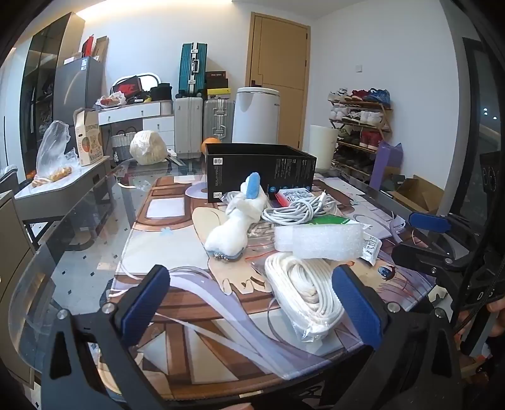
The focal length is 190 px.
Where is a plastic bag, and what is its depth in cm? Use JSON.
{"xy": [148, 148], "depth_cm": 45.6}
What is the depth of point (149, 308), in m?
0.073
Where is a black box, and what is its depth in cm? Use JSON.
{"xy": [283, 167], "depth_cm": 29.3}
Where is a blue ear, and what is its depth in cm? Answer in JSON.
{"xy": [253, 187], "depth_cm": 21.2}
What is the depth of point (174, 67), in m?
1.725
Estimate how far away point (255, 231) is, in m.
0.207
